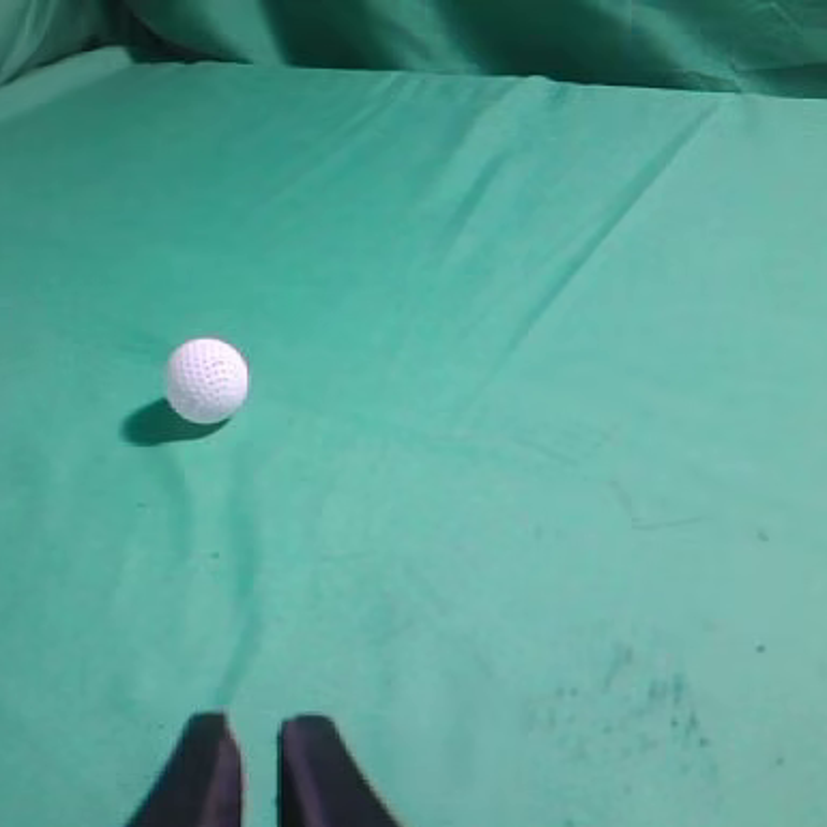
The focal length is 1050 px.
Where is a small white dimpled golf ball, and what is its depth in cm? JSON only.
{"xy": [207, 374], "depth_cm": 48.3}
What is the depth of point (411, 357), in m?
0.513
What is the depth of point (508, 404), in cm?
47.0
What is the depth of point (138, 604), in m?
0.427
